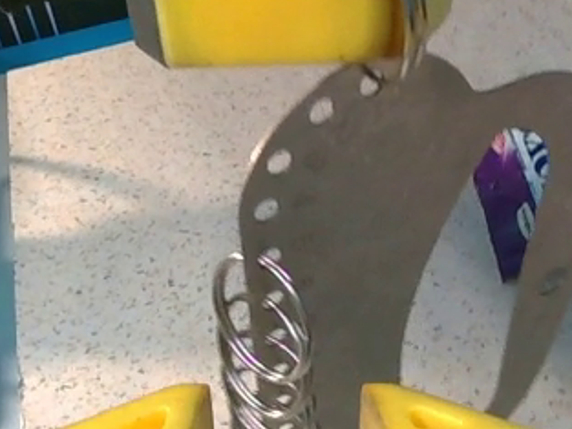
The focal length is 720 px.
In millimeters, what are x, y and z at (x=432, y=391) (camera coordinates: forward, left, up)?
(340, -68, -82)

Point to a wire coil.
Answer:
(269, 349)

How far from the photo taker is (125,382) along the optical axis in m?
0.360

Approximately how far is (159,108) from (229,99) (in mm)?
54

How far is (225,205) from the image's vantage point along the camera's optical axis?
1.492 feet

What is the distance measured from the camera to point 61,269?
42.6cm

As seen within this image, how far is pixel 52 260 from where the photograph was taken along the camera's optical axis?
1.420 ft

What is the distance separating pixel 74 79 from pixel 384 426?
57.1cm

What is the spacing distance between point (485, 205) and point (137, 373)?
0.218 metres

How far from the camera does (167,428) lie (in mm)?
79

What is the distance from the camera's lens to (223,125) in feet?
1.721

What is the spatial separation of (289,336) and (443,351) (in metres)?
0.243

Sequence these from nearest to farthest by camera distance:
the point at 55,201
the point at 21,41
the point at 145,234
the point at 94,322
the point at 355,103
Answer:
the point at 355,103
the point at 94,322
the point at 145,234
the point at 55,201
the point at 21,41

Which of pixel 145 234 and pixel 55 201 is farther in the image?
pixel 55 201

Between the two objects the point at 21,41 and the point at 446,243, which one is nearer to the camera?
the point at 446,243

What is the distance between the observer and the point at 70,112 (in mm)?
561

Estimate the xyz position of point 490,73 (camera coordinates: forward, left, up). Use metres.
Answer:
(0.539, -0.156, 0.107)

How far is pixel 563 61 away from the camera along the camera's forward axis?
0.542 meters
